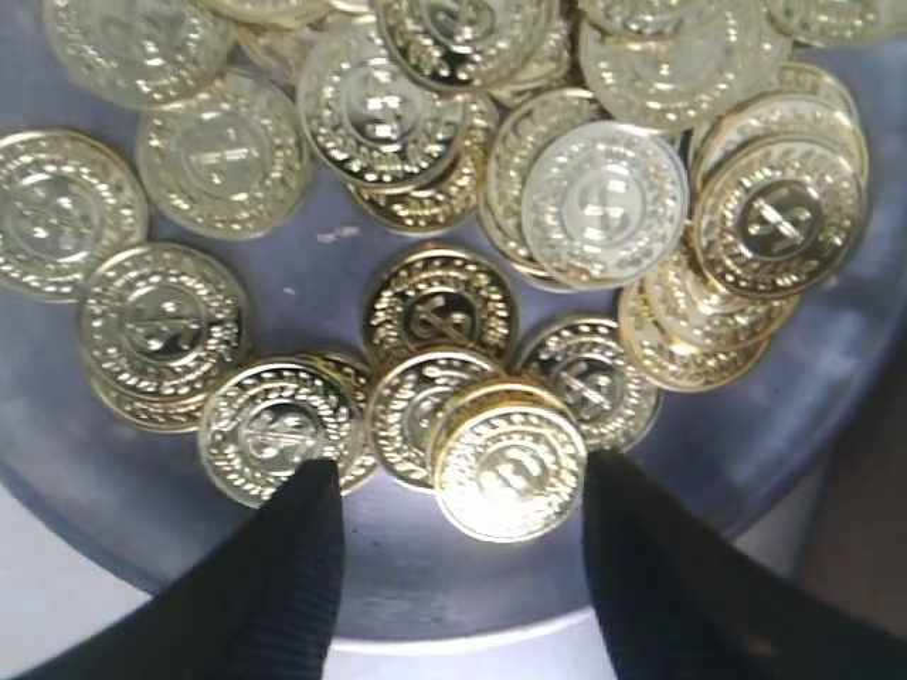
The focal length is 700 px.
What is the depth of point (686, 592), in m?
0.07
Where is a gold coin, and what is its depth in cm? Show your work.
Position in the image: (678, 367)
Opposite edges: (618, 320), (741, 375)
Span in the image = √((741 − 618)² + (375 − 320)²) = 135 px
Physical span ≈ 3.0 cm
Distance from the camera = focal length × physical span / span in the image = 700 × 3.0 / 135 = 15.6 cm
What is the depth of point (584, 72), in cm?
13.3
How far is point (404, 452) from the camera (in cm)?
15.3
